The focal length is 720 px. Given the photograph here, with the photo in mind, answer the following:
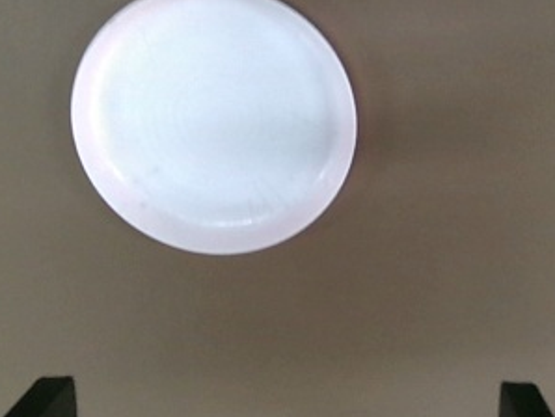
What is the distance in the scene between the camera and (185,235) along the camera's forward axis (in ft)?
1.680

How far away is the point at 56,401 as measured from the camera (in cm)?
14.7

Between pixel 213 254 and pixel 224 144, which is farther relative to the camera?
pixel 213 254

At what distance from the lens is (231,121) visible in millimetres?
485

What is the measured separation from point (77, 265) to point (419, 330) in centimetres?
25.7

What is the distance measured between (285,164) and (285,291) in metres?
0.102

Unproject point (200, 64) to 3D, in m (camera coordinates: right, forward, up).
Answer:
(-0.050, 0.471, 0.095)

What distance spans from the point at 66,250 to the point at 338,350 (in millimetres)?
214

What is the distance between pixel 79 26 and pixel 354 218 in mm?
226

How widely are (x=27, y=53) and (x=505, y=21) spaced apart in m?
0.313

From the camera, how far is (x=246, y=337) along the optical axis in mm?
561

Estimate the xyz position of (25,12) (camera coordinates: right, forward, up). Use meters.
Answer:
(-0.162, 0.469, 0.127)

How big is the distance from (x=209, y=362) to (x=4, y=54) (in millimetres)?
269

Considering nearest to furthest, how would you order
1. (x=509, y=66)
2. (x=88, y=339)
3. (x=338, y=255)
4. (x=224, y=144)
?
(x=509, y=66) < (x=224, y=144) < (x=338, y=255) < (x=88, y=339)

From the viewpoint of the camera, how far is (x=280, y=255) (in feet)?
1.737

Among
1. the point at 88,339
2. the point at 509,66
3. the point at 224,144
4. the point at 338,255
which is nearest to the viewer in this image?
the point at 509,66

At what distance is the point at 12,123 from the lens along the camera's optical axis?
50.2 centimetres

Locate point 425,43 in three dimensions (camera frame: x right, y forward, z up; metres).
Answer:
(0.096, 0.456, 0.107)

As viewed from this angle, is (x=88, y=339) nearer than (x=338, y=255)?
No

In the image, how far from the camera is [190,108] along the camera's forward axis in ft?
1.586

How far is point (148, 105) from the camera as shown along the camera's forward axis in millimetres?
485

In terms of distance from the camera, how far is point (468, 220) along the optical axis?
506 millimetres
